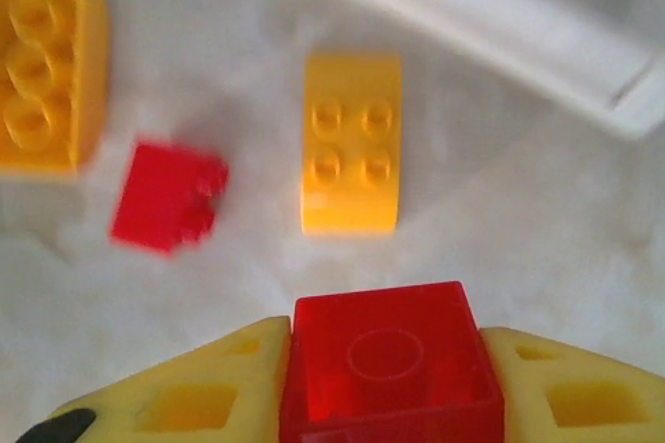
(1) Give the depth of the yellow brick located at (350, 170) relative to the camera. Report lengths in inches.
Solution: 6.8in
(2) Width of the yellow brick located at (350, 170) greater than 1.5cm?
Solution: yep
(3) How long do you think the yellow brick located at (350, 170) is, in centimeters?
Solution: 6.0cm
